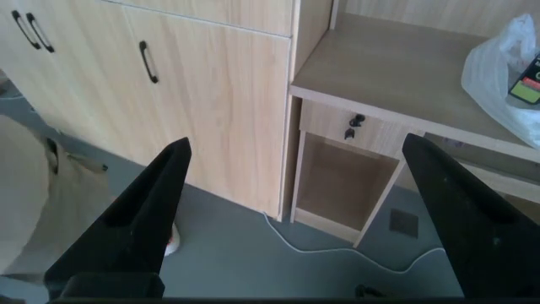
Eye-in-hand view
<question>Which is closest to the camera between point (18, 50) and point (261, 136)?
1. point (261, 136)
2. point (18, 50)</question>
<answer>1. point (261, 136)</answer>
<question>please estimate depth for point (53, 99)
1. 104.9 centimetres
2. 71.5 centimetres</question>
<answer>1. 104.9 centimetres</answer>
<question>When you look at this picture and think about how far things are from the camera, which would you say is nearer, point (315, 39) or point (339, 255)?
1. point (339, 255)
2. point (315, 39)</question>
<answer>2. point (315, 39)</answer>
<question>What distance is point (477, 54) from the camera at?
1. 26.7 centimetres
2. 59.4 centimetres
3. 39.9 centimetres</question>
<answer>2. 59.4 centimetres</answer>
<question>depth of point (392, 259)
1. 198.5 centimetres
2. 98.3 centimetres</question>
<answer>2. 98.3 centimetres</answer>
